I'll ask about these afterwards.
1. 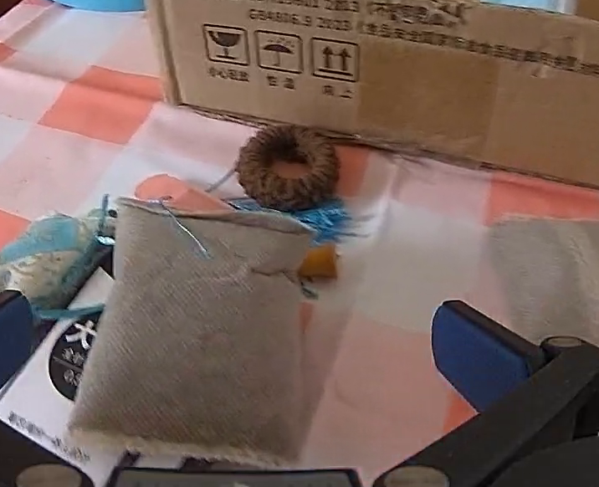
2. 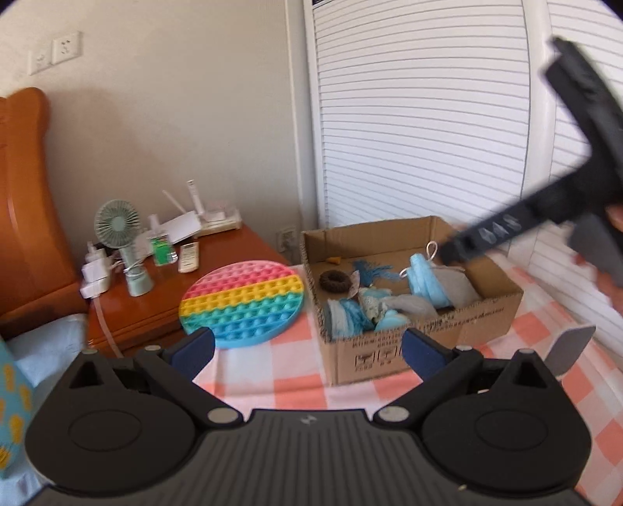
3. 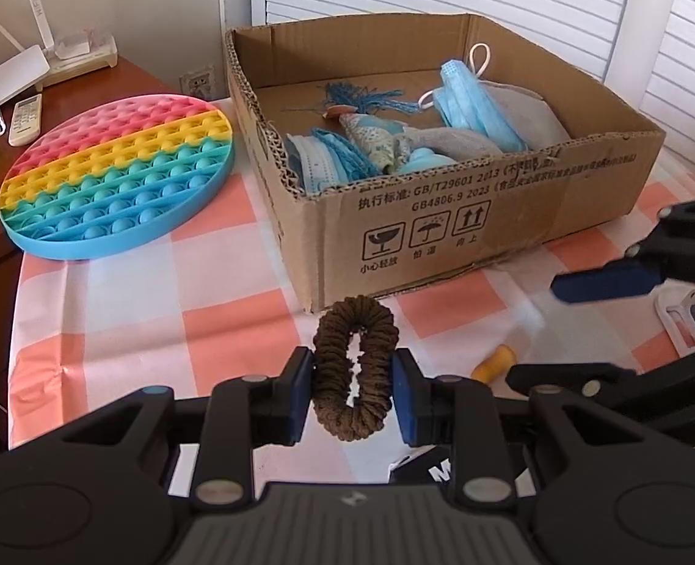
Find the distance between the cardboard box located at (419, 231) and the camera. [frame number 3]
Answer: It's about 8.3 inches away.
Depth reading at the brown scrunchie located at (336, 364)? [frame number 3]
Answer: The brown scrunchie located at (336, 364) sits about 6.0 inches away.
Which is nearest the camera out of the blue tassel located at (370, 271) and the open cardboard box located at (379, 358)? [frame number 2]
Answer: the open cardboard box
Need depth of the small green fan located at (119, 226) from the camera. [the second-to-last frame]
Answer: The small green fan located at (119, 226) sits about 20.4 inches away.
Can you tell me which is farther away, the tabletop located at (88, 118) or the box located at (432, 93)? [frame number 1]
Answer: The tabletop is farther.
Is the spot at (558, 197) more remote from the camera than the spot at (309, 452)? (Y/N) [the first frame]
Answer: Y
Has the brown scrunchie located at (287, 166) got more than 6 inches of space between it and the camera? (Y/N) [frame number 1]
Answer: Y
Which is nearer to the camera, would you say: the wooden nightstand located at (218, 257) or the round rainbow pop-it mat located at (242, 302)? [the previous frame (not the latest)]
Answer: The round rainbow pop-it mat is closer.
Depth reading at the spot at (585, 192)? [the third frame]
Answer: Its depth is about 9.6 inches.
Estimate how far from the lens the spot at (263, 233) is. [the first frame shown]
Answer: Around 7.9 inches.
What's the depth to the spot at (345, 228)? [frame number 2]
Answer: Maybe 19.0 inches.
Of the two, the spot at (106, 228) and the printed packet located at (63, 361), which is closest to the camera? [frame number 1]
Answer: The printed packet located at (63, 361).
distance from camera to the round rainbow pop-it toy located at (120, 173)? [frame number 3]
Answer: It's 11.5 inches away.
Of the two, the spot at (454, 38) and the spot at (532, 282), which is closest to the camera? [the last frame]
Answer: That would be the spot at (532, 282).
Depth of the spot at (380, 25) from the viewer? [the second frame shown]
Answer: It's about 21.5 inches away.
